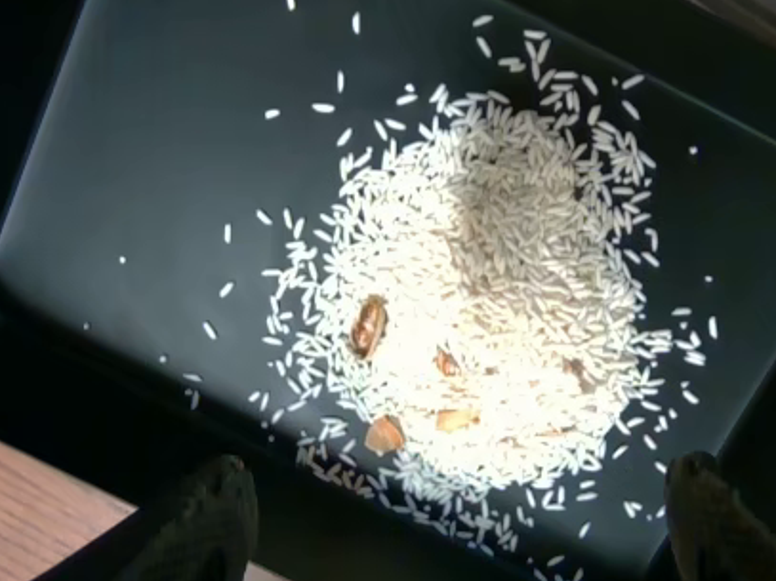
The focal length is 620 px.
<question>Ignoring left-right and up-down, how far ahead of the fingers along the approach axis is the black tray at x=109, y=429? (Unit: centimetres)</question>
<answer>The forward distance from the fingertips along the gripper's pointing direction to the black tray at x=109, y=429 is 8.1 centimeters.</answer>
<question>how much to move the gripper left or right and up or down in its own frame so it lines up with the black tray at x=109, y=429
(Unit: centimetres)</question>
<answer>To center the black tray at x=109, y=429 on the tool axis, the gripper moves 10.9 centimeters left and 5.9 centimeters down.</answer>
